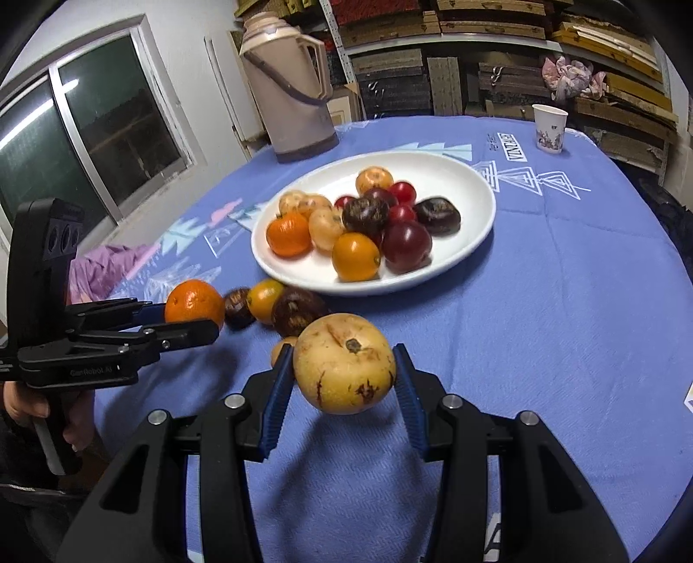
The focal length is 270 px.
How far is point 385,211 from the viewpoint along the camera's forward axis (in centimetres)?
21.1

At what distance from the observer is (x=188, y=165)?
1271 mm

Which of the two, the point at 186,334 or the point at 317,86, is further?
the point at 317,86

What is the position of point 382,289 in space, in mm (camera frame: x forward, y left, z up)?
(178, -27, -3)

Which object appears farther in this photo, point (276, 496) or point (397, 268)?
point (397, 268)

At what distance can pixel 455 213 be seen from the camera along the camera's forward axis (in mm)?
223

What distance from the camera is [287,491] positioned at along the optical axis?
0.121m

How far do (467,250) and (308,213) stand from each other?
16.1cm

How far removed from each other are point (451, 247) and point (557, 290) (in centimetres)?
10.2

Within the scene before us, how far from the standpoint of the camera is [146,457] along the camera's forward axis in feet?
0.153

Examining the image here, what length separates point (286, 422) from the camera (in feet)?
0.514

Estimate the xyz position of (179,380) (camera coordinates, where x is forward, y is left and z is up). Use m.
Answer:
(0.201, 0.150, -0.088)

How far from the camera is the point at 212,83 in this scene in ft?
3.601

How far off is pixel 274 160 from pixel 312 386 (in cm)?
63.7

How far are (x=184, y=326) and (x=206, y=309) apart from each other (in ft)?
0.074

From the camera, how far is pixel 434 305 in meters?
0.192

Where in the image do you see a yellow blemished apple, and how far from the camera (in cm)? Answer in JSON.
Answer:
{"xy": [344, 363], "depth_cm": 9.6}

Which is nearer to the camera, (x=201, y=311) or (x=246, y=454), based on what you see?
(x=246, y=454)
